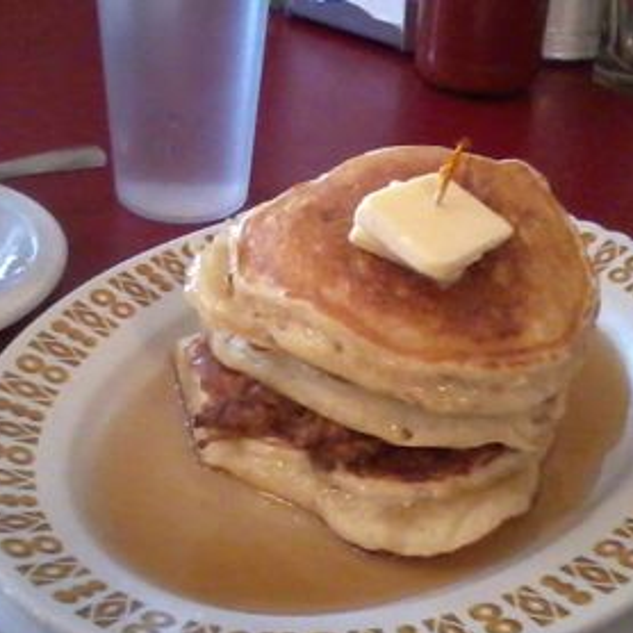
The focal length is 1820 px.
How far does the toothpick at (x=449, y=169) sit from the pancake at (x=399, y=306) (centimeters)?
~5 cm
Find out if the toothpick at (x=449, y=169) is farther than 100 cm from the camera
no
How far is the stack of pancake at (x=385, y=356) to the butter pat at (x=426, y=226) (centimeters)?
Roughly 4 cm in a straight line.
Depth comparison between the butter pat at (x=426, y=226) and the surface at (x=408, y=130): which is farther?
The surface at (x=408, y=130), by depth.
Judging from the image, how far is the surface at (x=128, y=58) from the surface at (x=69, y=611) (centimeters)?
About 30 cm apart.
Find the distance between the pancake at (x=399, y=306) and the camera. Answer in centimeters.
That's 55 cm.
